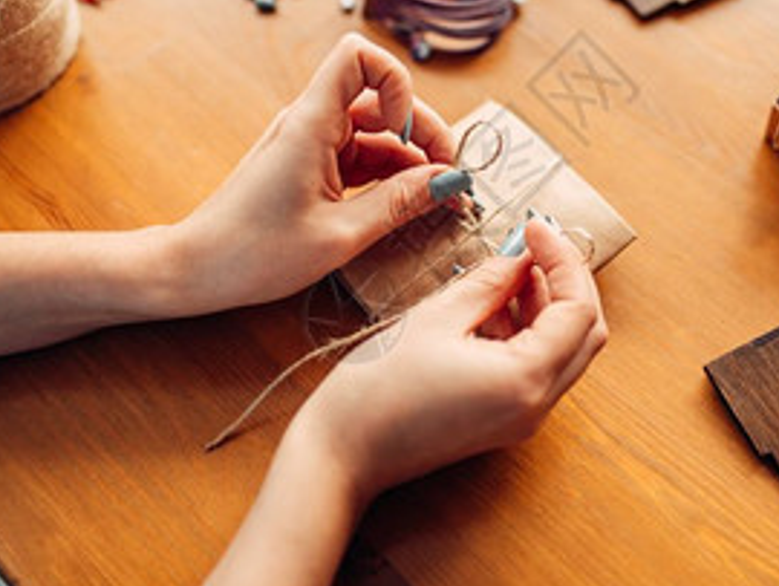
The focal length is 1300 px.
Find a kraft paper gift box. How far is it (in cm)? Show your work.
Location: (503, 212)
Edge pixels: (347, 287), (575, 171)
Apparent size = √((575 - 347)² + (287 - 171)²) = 256 px
Physical size ≈ 11.6 cm
Depth = focal length · physical size / apparent size = 1300 · 11.6 / 256 = 58.9 cm
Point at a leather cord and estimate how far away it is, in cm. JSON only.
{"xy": [434, 10], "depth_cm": 65.6}
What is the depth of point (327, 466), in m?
0.521
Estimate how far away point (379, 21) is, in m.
0.675
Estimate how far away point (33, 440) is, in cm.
55.9
